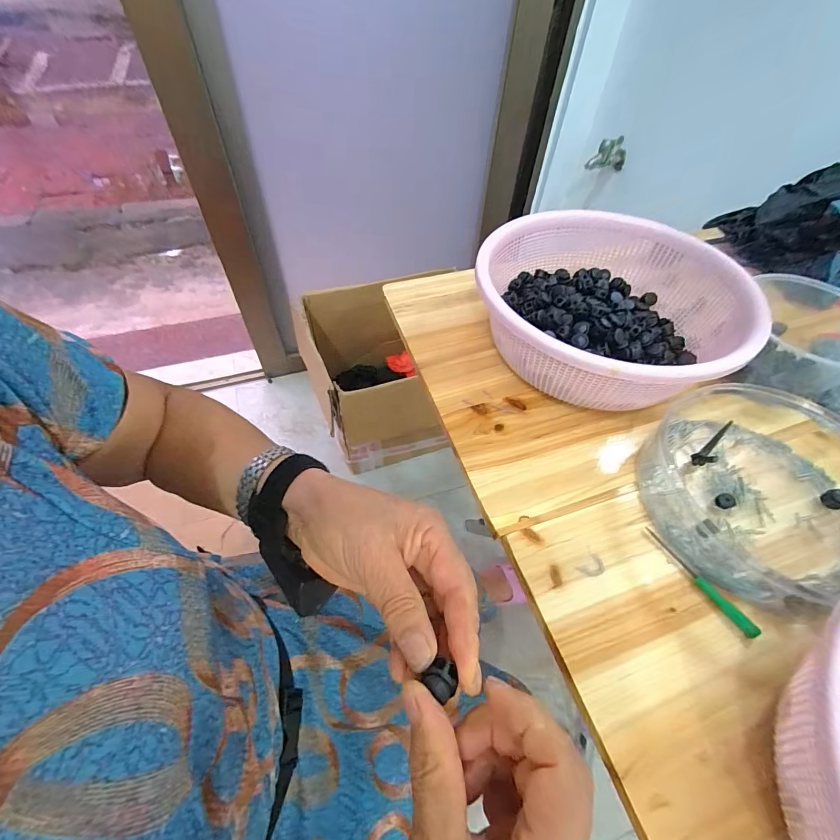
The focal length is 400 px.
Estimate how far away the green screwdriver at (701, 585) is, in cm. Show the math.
Edge pixels: (645, 529), (757, 637)
Real size across the view ≈ 12.5 cm
Size in the image = √((757 - 645)² + (637 - 529)²) = 156 px
Depth = focal length × real size / size in the image = 400 × 12.5 / 156 = 32.1 cm
